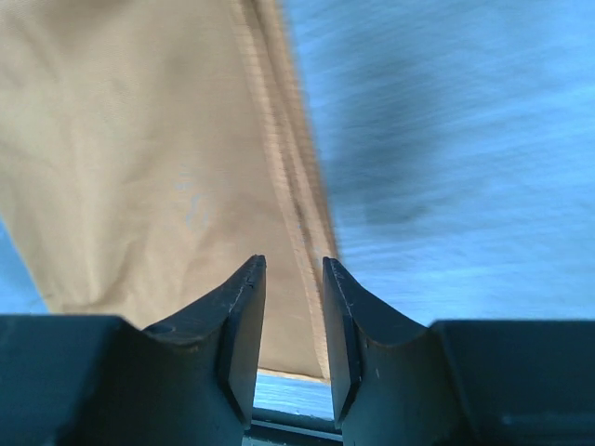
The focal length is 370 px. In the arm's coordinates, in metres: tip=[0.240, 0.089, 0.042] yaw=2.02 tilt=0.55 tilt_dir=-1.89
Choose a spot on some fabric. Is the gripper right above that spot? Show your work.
Fabric: at (158, 162)
Going straight down, the gripper lands at: (320, 230)
Offset right in the image ≈ -0.092 m
Offset up in the image ≈ 0.022 m
Image right, in the arm's axes = (cos(yaw), sin(yaw)) = (cos(2.02), sin(2.02)) = (-0.434, 0.901)
Image up, in the arm's axes = (-sin(yaw), cos(yaw)) = (-0.901, -0.434)
Move = offset right × image right + offset up × image up = -0.092 × (-0.434, 0.901) + 0.022 × (-0.901, -0.434) = (0.020, -0.092) m
Target = tip + move = (0.240, 0.089) + (0.020, -0.092) = (0.260, -0.003) m
Length of the move = √(0.020² + (-0.092)²) = 0.094 m
Lined up (within 0.02 m)? 0.094 ≥ 0.02, so no
